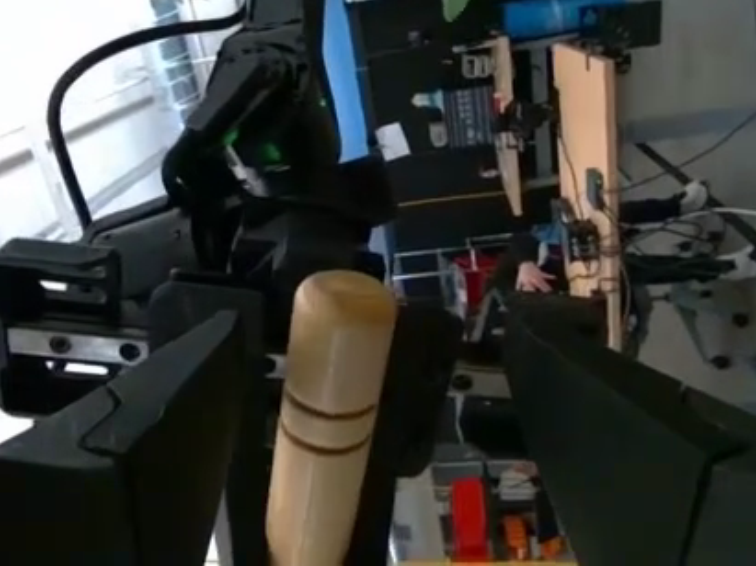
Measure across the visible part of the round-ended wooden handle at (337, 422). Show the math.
Real size: about 1.6 cm
Edges: (279, 412), (372, 428)
Size in pixels = sqrt((372 - 279)^2 + (428 - 412)^2) = 94 px
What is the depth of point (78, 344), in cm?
17.7
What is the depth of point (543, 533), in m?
2.306
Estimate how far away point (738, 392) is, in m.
2.683
